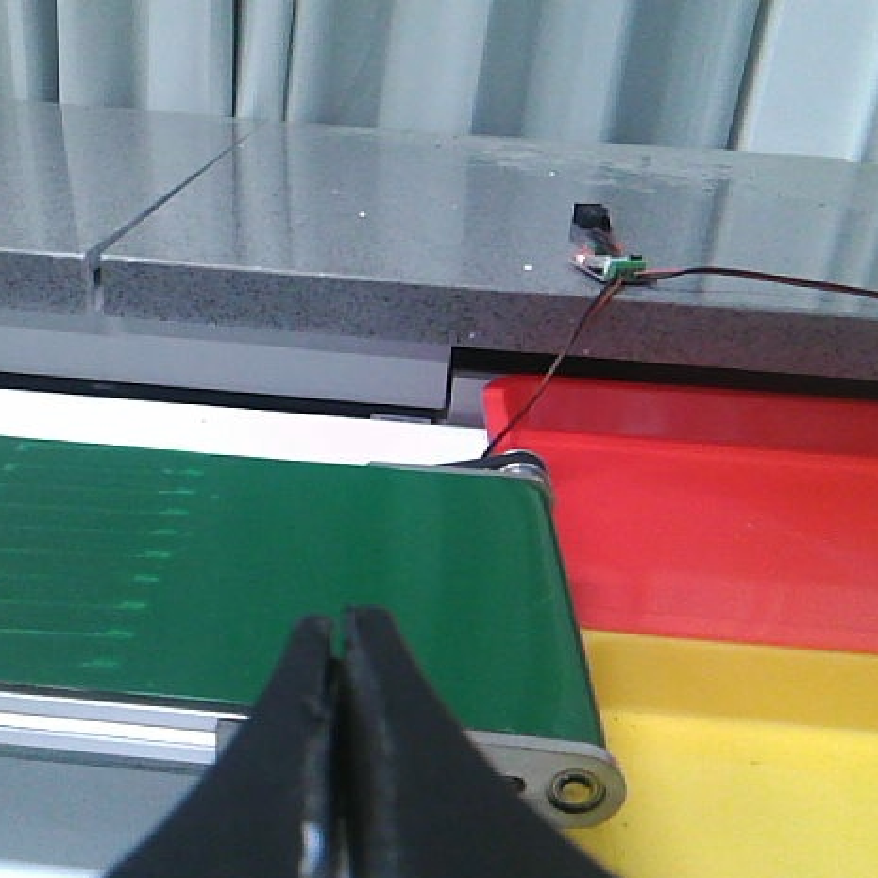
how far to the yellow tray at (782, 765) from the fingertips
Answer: 29.6cm
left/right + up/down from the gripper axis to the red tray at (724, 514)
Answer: right: 20.8cm, down: 15.1cm
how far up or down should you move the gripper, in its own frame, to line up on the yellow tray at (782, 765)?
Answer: down: 16.6cm
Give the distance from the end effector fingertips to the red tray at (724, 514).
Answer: 44.9cm
